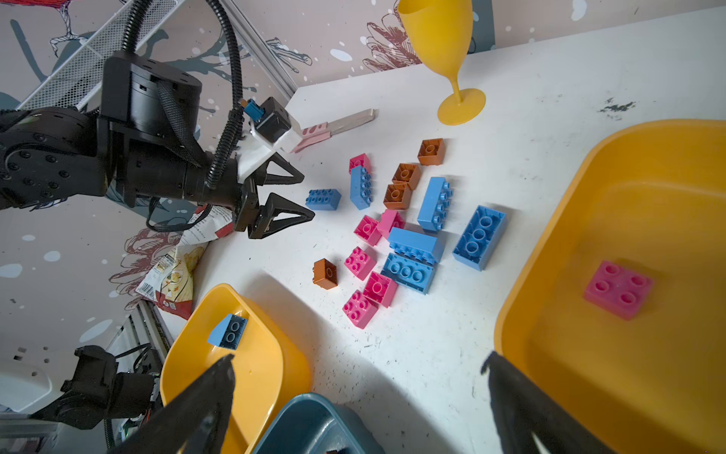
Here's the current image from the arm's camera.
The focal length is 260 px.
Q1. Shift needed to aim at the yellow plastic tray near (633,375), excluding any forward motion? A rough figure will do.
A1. Right by 21 cm, down by 10 cm.

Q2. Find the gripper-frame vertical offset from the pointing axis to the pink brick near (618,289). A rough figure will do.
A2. Down by 5 cm.

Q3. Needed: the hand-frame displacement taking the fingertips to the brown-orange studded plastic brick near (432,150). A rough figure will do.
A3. Right by 11 cm, up by 0 cm, forward by 33 cm.

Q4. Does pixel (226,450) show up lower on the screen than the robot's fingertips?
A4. Yes.

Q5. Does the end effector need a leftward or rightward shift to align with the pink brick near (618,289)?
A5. Right.

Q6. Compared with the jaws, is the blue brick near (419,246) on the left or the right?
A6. Right.

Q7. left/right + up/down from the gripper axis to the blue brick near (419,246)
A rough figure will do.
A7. Right by 7 cm, down by 7 cm.

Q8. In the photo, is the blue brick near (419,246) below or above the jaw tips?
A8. Above.

